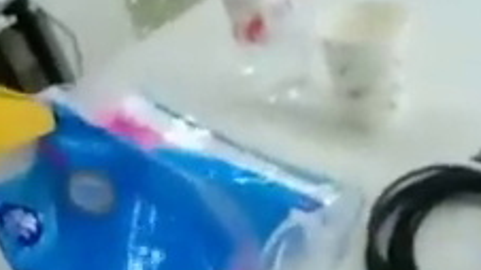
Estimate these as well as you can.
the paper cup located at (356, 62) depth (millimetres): 299
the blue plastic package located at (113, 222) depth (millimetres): 156
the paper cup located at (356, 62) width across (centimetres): 5.5
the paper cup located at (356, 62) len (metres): 0.095
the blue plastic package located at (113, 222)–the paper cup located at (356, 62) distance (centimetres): 19.9
